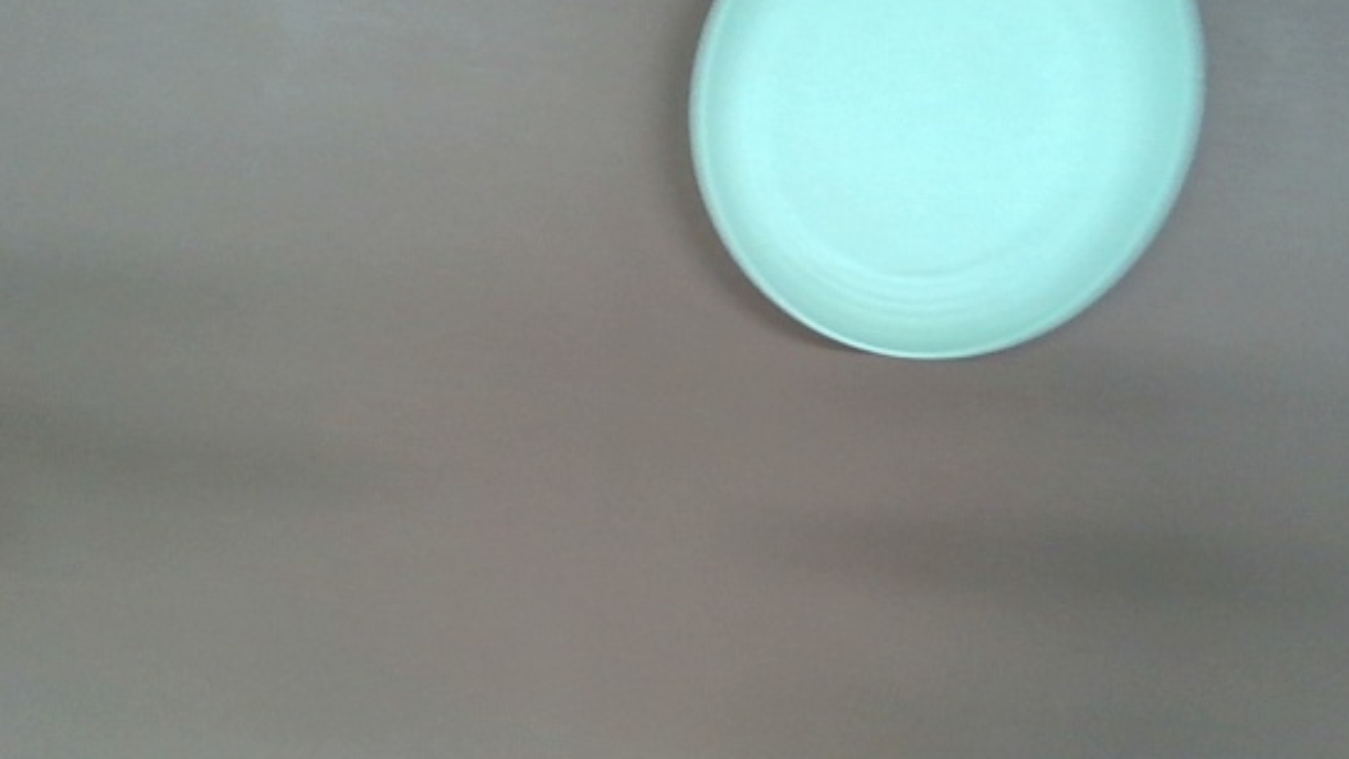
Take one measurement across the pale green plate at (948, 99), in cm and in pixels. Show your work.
Physical size ≈ 23.2 cm
Edges: (689, 107), (1202, 107)
Apparent size = 1202 - 689 = 513 px
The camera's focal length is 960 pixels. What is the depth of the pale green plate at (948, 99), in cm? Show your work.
Depth = focal length * physical size / apparent size = 960 * 23.2 / 513 = 43.4 cm
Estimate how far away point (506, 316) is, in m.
0.50
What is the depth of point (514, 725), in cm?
57.3
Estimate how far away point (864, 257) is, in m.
0.47
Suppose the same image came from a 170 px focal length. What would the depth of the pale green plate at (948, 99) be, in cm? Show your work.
Depth = focal length * physical size / apparent size = 170 * 23.2 / 513 = 7.7 cm
